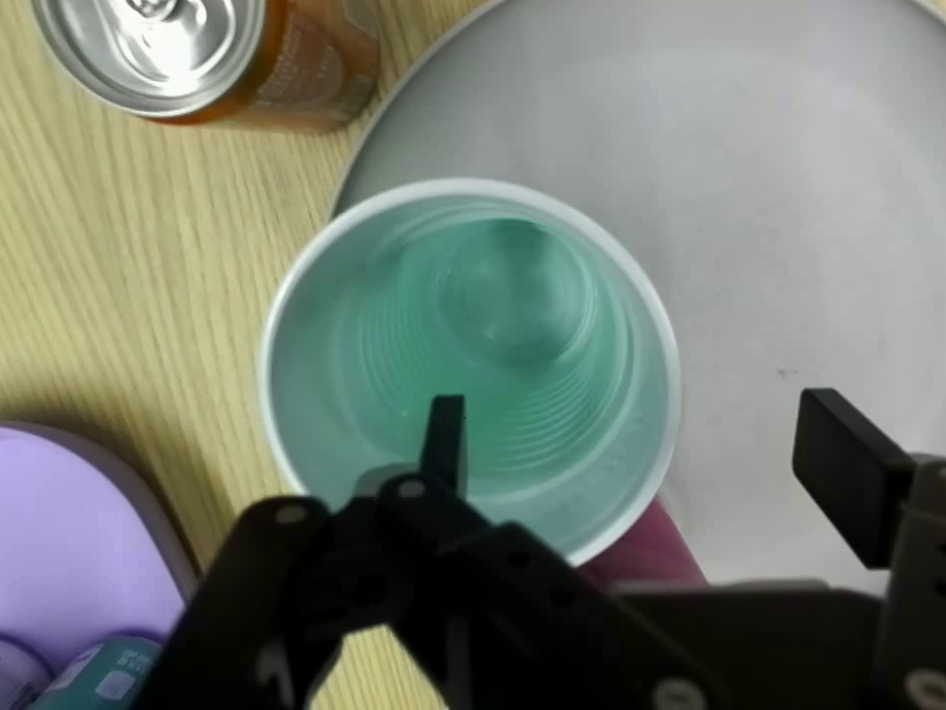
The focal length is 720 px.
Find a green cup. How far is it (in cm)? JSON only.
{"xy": [464, 292], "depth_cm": 26.8}
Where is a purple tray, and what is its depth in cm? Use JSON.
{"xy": [22, 548], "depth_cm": 31.4}
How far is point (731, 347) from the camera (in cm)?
26.8
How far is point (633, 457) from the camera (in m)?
0.170
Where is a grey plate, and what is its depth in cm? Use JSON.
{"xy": [788, 139], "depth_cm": 24.8}
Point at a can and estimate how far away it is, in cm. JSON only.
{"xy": [249, 62], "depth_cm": 15.8}
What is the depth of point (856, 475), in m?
0.133
